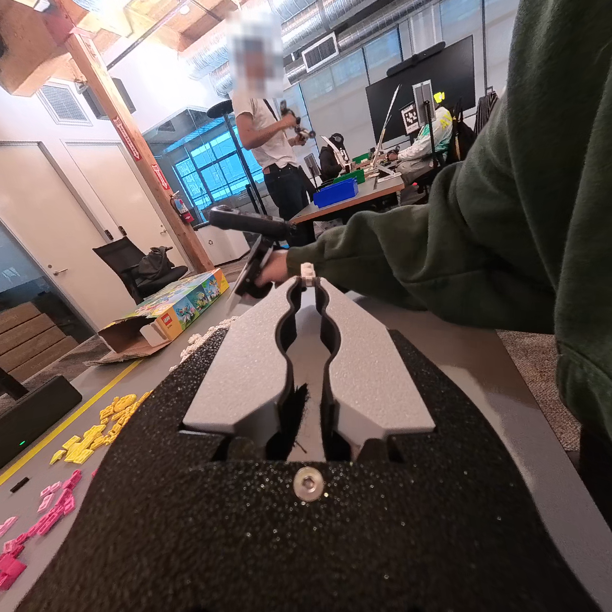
Prompt: From the camera's point of view, how much farther is the surface at (495, 82) than the surface at (303, 188)? Report lengths in feet.
Response: 7.4 ft

